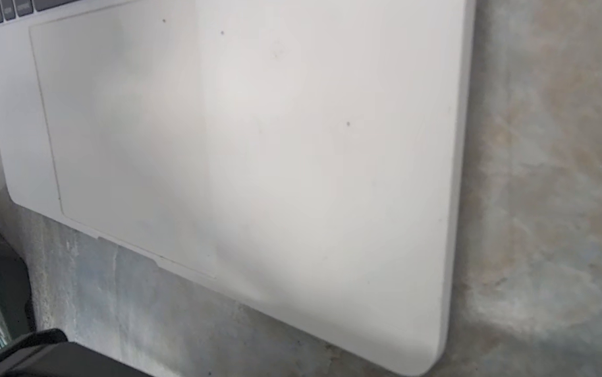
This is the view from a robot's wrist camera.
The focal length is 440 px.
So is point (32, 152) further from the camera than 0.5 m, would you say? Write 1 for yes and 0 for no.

0

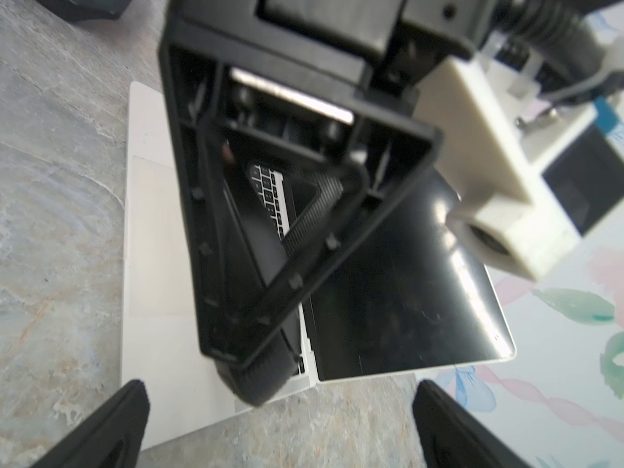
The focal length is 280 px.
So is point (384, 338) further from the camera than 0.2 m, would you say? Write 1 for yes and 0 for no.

1

